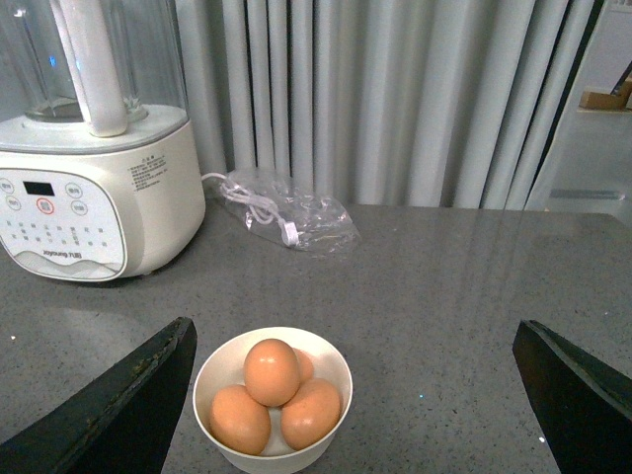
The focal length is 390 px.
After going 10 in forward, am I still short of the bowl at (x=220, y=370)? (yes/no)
No.
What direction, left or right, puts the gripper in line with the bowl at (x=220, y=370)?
I'm going with left.
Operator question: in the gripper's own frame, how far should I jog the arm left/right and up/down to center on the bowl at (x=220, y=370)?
It's 3.4 in left and 7.1 in down in the gripper's frame.
